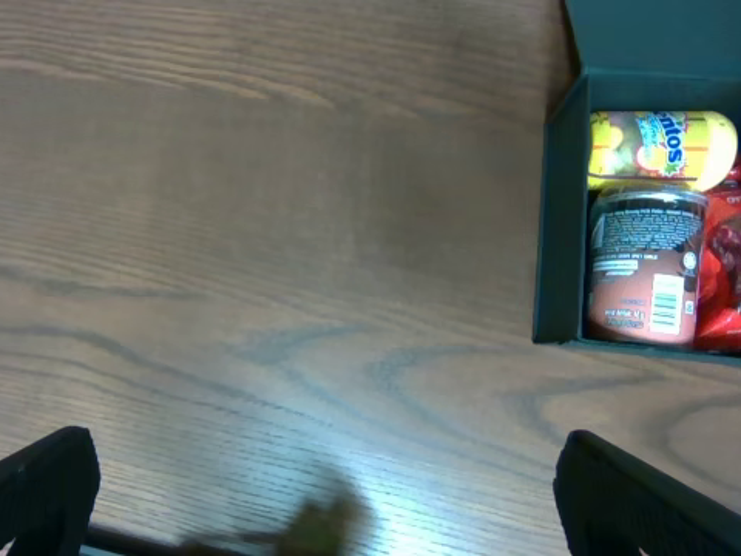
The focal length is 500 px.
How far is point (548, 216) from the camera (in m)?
0.385
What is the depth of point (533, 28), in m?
0.424
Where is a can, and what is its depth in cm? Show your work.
Pixel: (646, 218)
Edge pixels: (637, 342), (650, 187)
Size in the image = sqrt((650 - 637)^2 + (342 - 187)^2) = 156 px
Physical size ≈ 10.4 cm
Depth = focal length * physical size / size in the image = 500 * 10.4 / 156 = 33.3 cm
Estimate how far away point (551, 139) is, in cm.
39.5
